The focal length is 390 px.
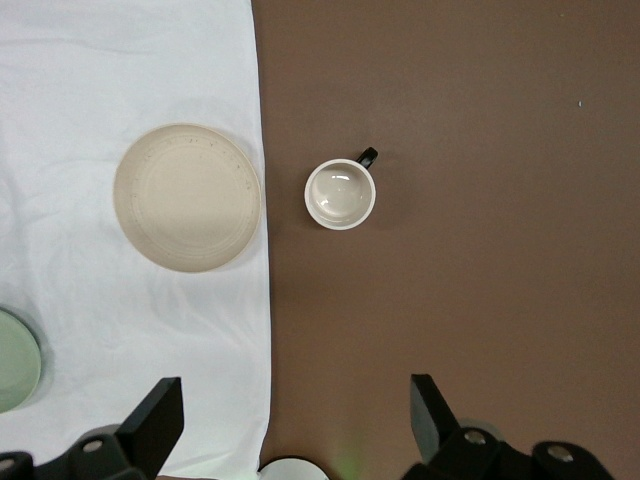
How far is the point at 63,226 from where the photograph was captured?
0.617 m

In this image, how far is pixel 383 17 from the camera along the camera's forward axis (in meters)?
0.561

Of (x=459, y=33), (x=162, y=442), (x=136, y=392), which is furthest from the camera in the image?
(x=136, y=392)

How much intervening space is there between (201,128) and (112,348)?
400mm

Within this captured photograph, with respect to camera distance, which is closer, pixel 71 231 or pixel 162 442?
pixel 162 442

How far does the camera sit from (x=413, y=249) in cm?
62.3

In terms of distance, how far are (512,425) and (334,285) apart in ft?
1.336

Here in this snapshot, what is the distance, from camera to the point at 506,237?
0.617 meters

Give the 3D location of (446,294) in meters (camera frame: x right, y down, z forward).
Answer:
(0.204, 0.087, 0.636)

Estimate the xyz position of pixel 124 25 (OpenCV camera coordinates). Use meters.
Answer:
(-0.290, -0.317, 0.561)

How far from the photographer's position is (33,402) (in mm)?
674

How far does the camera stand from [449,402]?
672 mm

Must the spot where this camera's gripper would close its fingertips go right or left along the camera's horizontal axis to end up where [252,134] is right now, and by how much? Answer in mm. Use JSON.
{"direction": "left", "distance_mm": 96}

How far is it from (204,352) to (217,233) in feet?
0.683

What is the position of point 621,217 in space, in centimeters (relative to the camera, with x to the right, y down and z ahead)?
(47.4, -3.8, 60.8)

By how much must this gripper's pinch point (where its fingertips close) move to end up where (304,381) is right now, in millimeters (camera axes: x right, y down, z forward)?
(-20, 182, 505)

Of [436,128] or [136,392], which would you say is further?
[136,392]

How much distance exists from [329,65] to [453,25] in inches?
7.46

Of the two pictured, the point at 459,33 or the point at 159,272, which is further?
the point at 159,272

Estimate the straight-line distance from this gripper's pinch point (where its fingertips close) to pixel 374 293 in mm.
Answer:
484

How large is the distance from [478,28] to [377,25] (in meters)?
0.148

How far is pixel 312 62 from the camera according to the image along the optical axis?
574 mm

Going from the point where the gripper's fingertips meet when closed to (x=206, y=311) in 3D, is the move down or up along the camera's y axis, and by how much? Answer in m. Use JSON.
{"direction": "down", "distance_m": 0.056}

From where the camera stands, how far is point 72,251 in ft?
2.047

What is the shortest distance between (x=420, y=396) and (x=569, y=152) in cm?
60.7

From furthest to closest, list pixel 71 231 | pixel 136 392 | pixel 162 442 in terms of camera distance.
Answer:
pixel 136 392, pixel 71 231, pixel 162 442

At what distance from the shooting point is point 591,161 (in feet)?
1.945
